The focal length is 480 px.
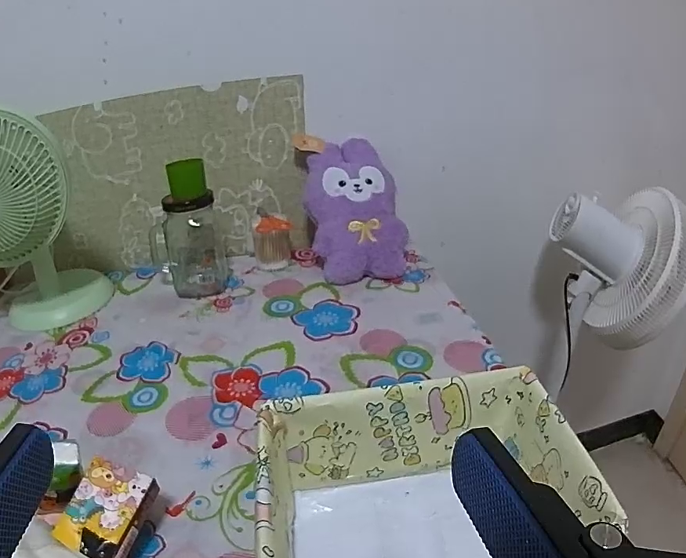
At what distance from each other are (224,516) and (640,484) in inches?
51.82

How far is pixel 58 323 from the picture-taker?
586mm

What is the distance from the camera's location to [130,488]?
0.284 m

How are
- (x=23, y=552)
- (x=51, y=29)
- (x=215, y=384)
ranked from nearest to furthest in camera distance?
(x=23, y=552) < (x=215, y=384) < (x=51, y=29)

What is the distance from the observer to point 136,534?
272mm

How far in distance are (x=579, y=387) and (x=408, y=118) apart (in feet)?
2.686

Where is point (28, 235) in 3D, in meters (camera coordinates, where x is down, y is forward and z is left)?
(-0.057, 0.501, 0.382)

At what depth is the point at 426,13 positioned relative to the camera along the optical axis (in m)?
0.685

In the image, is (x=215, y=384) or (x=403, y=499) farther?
(x=215, y=384)

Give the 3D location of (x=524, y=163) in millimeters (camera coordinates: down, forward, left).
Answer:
(-207, 821, -337)

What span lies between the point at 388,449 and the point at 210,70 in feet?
1.939

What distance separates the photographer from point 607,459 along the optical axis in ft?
4.027

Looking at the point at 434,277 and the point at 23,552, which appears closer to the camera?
the point at 23,552

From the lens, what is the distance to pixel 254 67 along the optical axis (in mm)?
672

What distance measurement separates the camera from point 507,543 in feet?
0.275

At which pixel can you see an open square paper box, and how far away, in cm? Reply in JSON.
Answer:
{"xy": [421, 439], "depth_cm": 33.1}

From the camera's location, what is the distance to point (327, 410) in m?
0.308

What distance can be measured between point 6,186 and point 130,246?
297 millimetres
